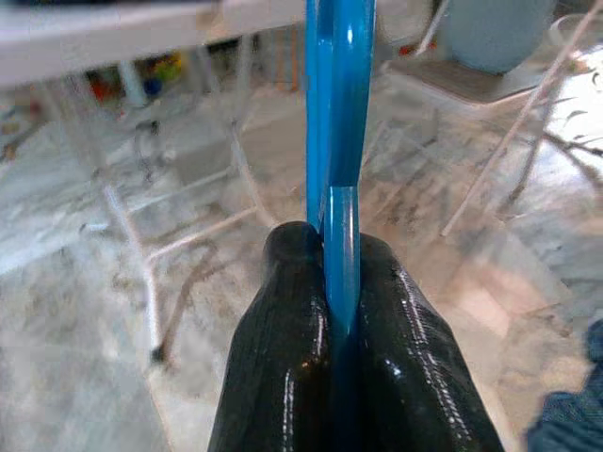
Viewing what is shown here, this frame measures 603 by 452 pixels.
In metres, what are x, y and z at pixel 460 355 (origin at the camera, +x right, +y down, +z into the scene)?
(0.024, 0.020, 0.061)

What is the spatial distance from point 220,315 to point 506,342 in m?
0.711

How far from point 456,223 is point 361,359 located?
1243mm

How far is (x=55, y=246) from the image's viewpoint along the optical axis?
117.1 centimetres

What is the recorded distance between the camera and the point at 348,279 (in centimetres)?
6.8

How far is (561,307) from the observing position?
39.14 inches

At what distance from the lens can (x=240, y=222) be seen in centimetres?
123.9

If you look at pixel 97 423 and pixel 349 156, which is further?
pixel 97 423

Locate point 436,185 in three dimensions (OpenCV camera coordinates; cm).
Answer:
(45.8, -14.6, 135.1)

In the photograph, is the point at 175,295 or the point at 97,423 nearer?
the point at 97,423

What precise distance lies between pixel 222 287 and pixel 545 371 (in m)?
0.813

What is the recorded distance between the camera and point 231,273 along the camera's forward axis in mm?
1092

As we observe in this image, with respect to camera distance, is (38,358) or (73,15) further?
(38,358)

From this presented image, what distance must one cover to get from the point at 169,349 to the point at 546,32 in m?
1.243

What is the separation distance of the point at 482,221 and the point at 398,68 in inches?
21.40

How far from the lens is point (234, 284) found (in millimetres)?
1062

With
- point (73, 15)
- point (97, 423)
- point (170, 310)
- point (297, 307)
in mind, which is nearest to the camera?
point (297, 307)

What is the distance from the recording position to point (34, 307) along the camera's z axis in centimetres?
101.5

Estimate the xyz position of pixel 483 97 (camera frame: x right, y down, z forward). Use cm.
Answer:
(44.4, -32.4, 96.0)

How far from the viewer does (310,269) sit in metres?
0.072

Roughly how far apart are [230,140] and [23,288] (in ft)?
2.324

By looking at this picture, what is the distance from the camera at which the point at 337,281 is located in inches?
2.68

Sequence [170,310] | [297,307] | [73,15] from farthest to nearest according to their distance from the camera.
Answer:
[170,310] → [73,15] → [297,307]
